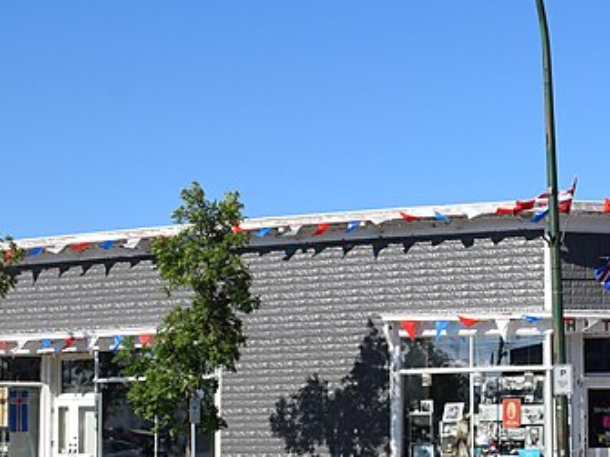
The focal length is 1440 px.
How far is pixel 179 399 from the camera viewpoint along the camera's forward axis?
24.7 meters

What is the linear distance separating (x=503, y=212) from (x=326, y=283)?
378 centimetres

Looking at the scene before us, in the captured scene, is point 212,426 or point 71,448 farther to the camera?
point 71,448

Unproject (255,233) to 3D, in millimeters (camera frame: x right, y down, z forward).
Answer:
(-921, 104, 27091)

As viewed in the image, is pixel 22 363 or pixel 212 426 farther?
pixel 22 363

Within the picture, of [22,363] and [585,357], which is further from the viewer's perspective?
[22,363]

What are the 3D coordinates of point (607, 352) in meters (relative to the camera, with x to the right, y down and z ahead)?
(5.46, 2.23, 25.70)

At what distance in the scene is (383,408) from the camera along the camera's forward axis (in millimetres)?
25956

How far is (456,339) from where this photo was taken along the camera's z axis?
25.6 metres

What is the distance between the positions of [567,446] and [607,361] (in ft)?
19.3

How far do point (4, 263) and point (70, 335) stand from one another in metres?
2.06

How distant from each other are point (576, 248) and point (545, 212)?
0.90m

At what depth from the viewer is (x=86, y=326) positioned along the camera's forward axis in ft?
96.0

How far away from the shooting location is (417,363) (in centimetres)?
2585

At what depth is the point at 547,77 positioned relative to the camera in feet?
66.8

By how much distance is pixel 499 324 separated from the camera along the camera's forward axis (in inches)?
974

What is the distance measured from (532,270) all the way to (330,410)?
4.60 m

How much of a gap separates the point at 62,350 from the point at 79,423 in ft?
5.62

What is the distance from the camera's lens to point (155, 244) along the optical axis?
2479 centimetres

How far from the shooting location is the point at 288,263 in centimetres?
2712

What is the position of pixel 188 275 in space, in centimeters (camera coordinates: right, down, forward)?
(-196, 80, 2435)
